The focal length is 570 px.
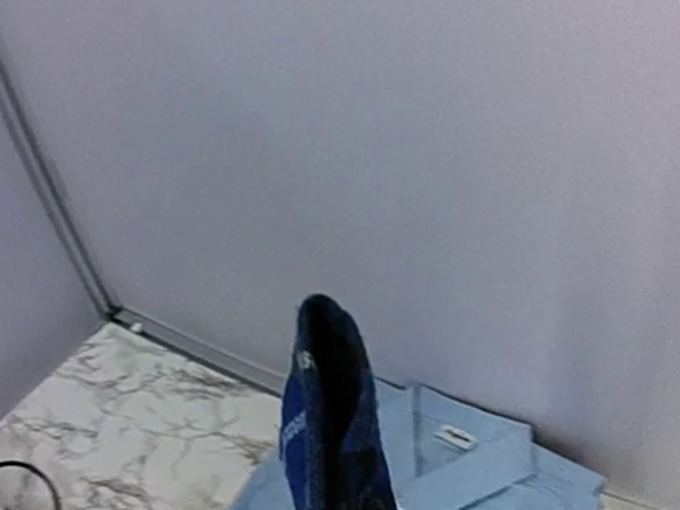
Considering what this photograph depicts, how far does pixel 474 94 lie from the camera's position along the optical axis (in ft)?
1.10

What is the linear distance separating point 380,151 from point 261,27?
0.13m

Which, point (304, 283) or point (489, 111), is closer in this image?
point (489, 111)

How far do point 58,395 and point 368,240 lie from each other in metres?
0.52

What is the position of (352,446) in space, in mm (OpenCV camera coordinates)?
(2, 31, 88)

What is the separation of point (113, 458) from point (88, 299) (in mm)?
340

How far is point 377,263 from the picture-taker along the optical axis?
1.540ft

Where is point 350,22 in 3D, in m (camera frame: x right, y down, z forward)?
(0.008, -0.152, 0.352)

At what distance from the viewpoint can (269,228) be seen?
0.53m

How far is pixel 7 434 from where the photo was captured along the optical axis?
65.6cm

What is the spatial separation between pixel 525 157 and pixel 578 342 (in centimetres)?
15.0

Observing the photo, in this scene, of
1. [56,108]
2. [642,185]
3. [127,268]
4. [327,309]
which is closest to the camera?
[327,309]

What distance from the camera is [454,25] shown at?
31.5 cm

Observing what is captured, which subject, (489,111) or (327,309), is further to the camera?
(489,111)

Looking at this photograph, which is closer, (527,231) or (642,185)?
(642,185)

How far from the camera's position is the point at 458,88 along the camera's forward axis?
1.113 feet

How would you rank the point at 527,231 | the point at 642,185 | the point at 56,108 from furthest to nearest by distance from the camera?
the point at 56,108, the point at 527,231, the point at 642,185

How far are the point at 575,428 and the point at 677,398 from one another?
0.332ft

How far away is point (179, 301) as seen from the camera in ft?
2.38

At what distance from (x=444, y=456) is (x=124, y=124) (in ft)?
1.50

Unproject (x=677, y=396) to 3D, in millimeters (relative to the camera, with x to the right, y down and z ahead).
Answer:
(253, 105, 366)

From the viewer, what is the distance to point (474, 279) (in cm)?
41.9

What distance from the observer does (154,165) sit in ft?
1.90
